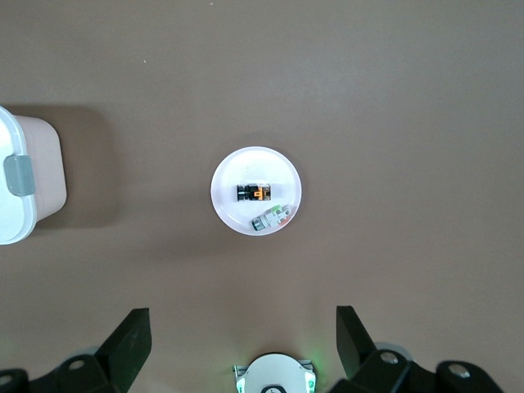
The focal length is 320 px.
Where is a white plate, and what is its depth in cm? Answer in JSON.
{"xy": [248, 165], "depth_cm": 65.0}
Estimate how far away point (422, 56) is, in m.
0.599
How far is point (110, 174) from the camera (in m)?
0.664
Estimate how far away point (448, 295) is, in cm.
70.3
